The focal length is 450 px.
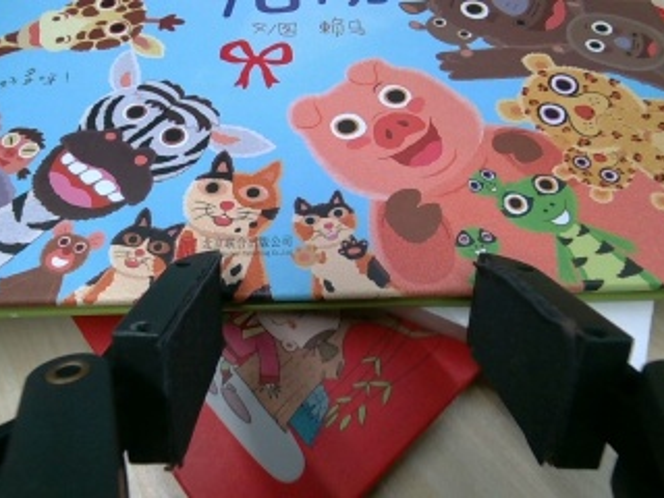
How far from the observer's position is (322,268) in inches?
3.62

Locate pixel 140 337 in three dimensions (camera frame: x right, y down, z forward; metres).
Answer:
(-0.026, 0.012, 0.060)

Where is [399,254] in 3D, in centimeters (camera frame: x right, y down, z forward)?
(1.4, 0.1, 9.4)

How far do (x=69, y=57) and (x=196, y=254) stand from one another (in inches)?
3.48

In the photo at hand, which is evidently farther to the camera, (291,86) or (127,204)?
(291,86)

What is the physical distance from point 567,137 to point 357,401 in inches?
3.19

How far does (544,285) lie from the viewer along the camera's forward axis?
76 millimetres

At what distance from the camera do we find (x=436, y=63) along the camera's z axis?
127 mm

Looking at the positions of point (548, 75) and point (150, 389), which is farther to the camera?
point (548, 75)

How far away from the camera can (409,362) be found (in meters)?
0.117

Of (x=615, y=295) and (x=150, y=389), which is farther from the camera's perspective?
(x=615, y=295)

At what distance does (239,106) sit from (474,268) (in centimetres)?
7.0

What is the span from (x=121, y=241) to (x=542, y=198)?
0.093m

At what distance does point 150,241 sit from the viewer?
9.4 cm

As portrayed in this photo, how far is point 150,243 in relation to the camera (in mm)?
94

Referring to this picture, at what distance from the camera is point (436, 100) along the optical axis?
4.65 inches

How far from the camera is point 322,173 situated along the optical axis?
10.3 centimetres
